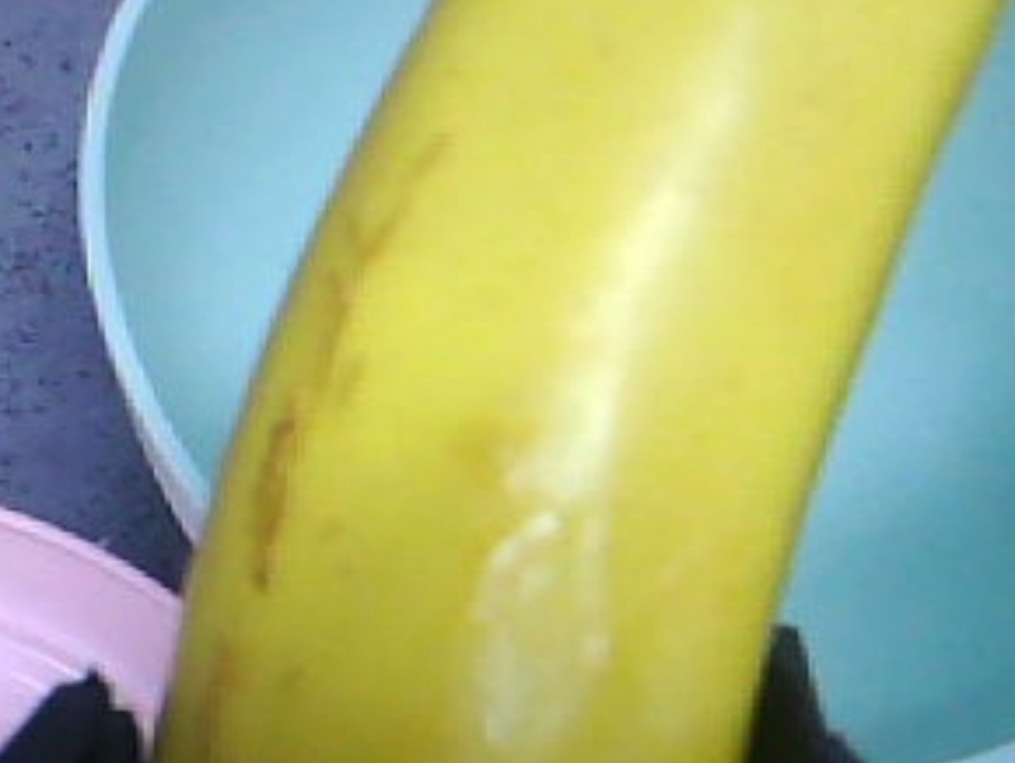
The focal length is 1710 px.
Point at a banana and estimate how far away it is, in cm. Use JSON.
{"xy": [484, 586], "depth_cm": 9.8}
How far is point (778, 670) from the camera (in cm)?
11.7
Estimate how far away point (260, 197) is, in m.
0.324
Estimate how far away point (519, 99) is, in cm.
10.7
